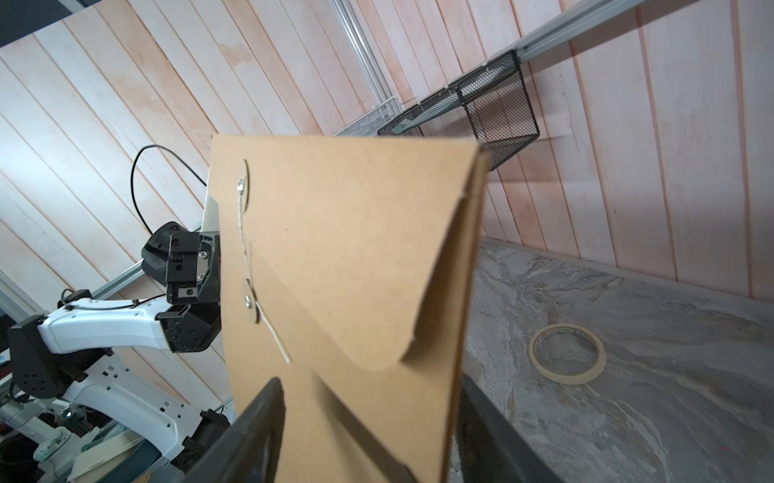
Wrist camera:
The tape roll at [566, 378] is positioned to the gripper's right.
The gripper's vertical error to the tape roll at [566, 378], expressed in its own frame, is 24 cm down.
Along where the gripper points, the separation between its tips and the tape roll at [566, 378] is 19 cm.
